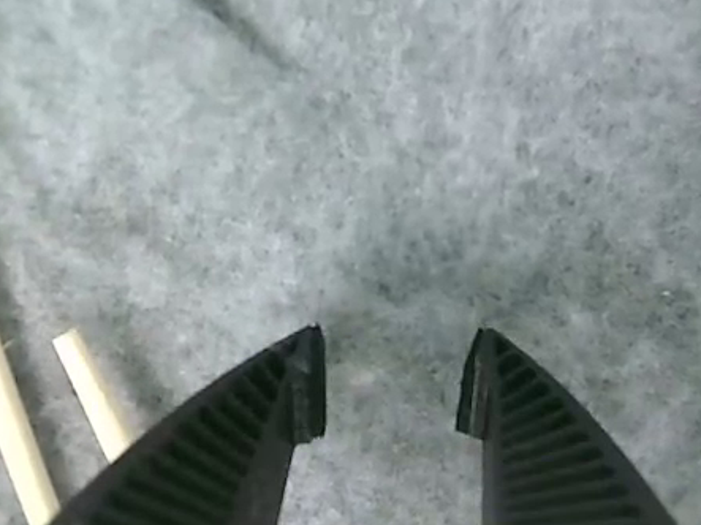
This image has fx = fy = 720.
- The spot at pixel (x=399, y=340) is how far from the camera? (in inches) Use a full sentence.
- The spot at pixel (x=399, y=340) lies at roughly 5.2 in from the camera.
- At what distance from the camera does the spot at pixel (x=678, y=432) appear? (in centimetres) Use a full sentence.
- The spot at pixel (x=678, y=432) sits 13.8 cm from the camera.
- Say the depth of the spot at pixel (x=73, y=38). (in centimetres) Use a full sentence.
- Seen from the camera, the spot at pixel (x=73, y=38) lies at a depth of 11.6 cm.
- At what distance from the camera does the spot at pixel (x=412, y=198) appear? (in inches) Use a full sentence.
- Measured from the camera, the spot at pixel (x=412, y=198) is 4.9 in away.
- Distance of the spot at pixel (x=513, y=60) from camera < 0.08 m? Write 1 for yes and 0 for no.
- 0
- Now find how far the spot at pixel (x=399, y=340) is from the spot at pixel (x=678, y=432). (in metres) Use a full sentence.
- The vector from the spot at pixel (x=678, y=432) to the spot at pixel (x=399, y=340) has a length of 0.056 m.
